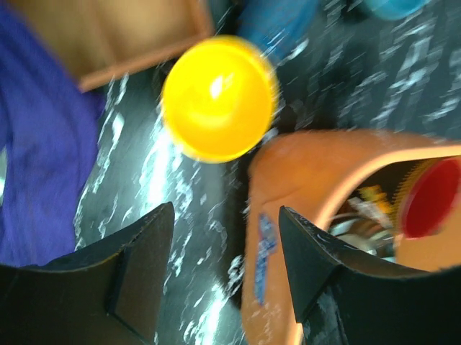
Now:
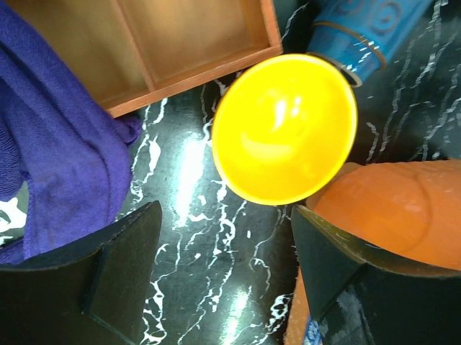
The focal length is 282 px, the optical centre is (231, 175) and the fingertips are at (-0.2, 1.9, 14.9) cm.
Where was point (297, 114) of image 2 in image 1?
[228, 91]
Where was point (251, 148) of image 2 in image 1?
[197, 118]
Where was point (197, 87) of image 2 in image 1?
[150, 69]
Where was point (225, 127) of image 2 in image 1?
[174, 101]
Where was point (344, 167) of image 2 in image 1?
[277, 137]
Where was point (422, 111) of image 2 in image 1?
[332, 95]
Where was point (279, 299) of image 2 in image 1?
[235, 262]
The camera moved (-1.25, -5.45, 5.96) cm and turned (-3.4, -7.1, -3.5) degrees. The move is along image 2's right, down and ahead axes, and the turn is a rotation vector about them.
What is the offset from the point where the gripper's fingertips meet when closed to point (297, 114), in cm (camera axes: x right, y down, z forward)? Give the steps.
In image 1: (228, 91)
Lens distortion: small
Corrected for the turn = (228, 91) rotated by (3.4, 7.1, 3.5) degrees = (269, 73)
Disparity in y = 73 - 114 = -41 px
Pixels from centre = 73 - 175 = -102 px
Depth = (focal length × move down - pixels from centre × move ahead) / disparity = (282 × (-5.45) - (-102) × 5.96) / (-41) = (-1536.9 - (-607.92)) / (-41) = -928.98 / (-41) = 22.7 cm
Right of the camera = (x - centre x) × depth / focal length = (297 - 231) × 22.7 / 282 = 5.3 cm
Down from the camera = (y - centre y) × depth / focal length = (114 - 175) × 22.7 / 282 = -4.9 cm
From the fingertips = (right, down, depth) - fingertips = (5.3, -4.9, 22.7) - (-0.2, 1.9, 14.9) = (5.5, -6.8, 7.8) cm
Between the fingers? no
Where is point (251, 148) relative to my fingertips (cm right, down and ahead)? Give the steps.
In image 1: (197, 118)
Lens distortion: small
Corrected for the turn = (197, 118) rotated by (3.4, 7.1, 3.5) degrees = (236, 100)
Disparity in y = 100 - 148 = -48 px
Pixels from centre = 100 - 175 = -75 px
Depth = (focal length × move down - pixels from centre × move ahead) / disparity = (282 × (-5.45) - (-75) × 5.96) / (-48) = (-1536.9 - (-447)) / (-48) = -1089.9 / (-48) = 22.7 cm
Right of the camera = (x - centre x) × depth / focal length = (251 - 231) × 22.7 / 282 = 1.6 cm
Down from the camera = (y - centre y) × depth / focal length = (148 - 175) × 22.7 / 282 = -2.2 cm
From the fingertips = (right, down, depth) - fingertips = (1.6, -2.2, 22.7) - (-0.2, 1.9, 14.9) = (1.8, -4.1, 7.8) cm
Between the fingers? no
